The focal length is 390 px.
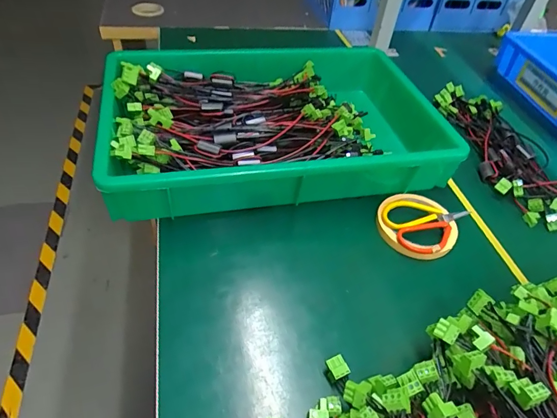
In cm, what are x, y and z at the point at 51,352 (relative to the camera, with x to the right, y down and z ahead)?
(-87.2, 55.2, 150.7)

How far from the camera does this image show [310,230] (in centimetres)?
46.5

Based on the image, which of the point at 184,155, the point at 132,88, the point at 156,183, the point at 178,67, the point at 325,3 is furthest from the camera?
the point at 325,3

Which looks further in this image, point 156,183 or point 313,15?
point 313,15

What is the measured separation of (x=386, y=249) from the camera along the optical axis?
18.33 inches

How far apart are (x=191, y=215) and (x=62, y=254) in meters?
1.224

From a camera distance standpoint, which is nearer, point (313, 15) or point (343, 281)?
point (343, 281)

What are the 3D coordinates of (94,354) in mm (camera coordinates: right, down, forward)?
(-726, 573, 1542)

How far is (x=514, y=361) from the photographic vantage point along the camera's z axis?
304 millimetres

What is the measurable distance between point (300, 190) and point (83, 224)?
1401 mm

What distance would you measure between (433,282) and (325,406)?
0.199 meters

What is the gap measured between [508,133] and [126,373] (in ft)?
5.159

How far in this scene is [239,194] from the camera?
0.454 m

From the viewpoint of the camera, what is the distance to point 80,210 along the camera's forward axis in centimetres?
165.4

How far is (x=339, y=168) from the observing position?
45.4 cm

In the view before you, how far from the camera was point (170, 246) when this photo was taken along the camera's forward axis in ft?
1.469

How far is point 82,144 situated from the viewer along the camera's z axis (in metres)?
2.014

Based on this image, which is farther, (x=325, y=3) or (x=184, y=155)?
(x=325, y=3)

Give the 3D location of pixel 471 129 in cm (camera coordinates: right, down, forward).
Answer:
(32.3, -13.3, 65.8)

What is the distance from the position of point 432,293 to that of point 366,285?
0.075m

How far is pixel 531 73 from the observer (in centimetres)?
73.7

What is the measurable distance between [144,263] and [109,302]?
0.210 m

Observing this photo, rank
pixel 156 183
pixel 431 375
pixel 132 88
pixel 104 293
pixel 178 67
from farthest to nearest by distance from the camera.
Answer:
pixel 104 293
pixel 178 67
pixel 132 88
pixel 156 183
pixel 431 375
